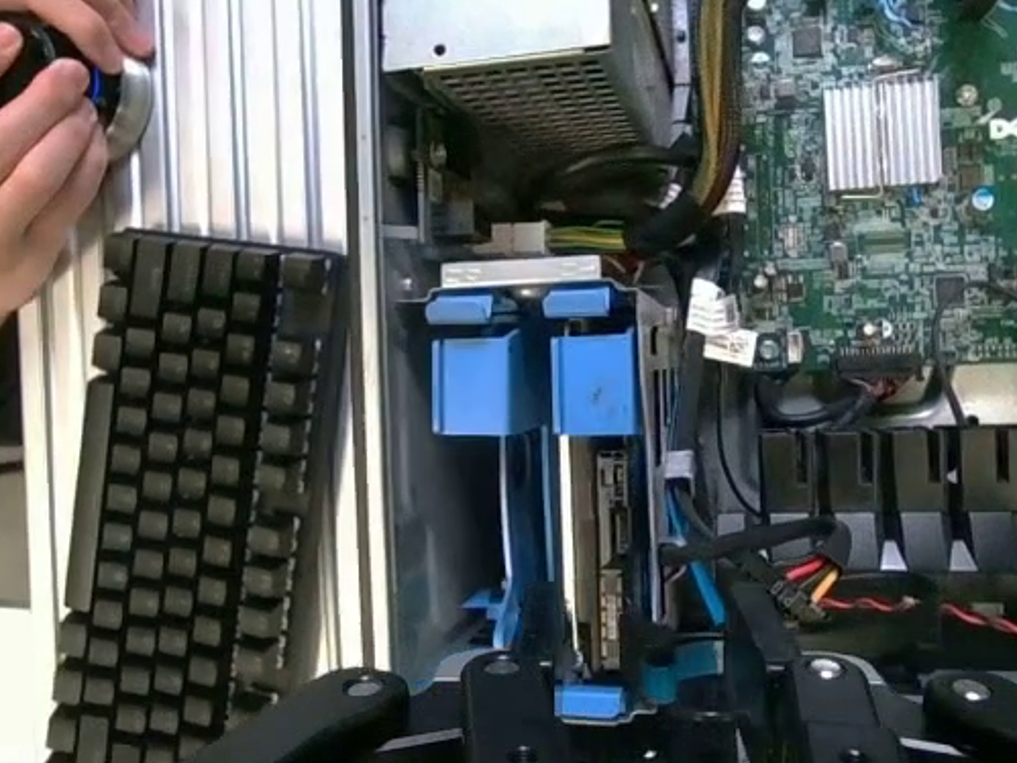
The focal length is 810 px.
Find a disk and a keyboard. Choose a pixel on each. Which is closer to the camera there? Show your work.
Disk: pixel (557, 417), depth ≈ 21.4 cm
Keyboard: pixel (190, 517), depth ≈ 38.2 cm
Compare the depths: 21.4 < 38.2
Closer: disk
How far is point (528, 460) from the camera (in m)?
0.252
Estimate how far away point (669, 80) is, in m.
0.346
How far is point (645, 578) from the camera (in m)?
0.219
